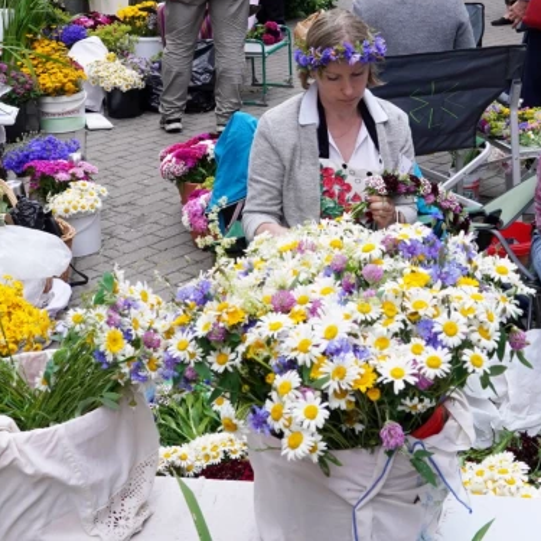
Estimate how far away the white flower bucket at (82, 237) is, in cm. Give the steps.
Opposite edges: (83, 213), (83, 257)
Real size ≈ 20.2 cm
Size in pixels = 257 - 213 = 44 px
Focal length ≈ 1110 px
Depth = focal length × real size / size in pixels = 1110 × 20.2 / 44 = 509.6 cm
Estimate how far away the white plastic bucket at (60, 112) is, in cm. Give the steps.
Opposite edges: (40, 111), (84, 111)
Real size ≈ 28.0 cm
Size in pixels = 84 - 40 = 44 px
Depth = focal length × real size / size in pixels = 1110 × 28.0 / 44 = 706.4 cm
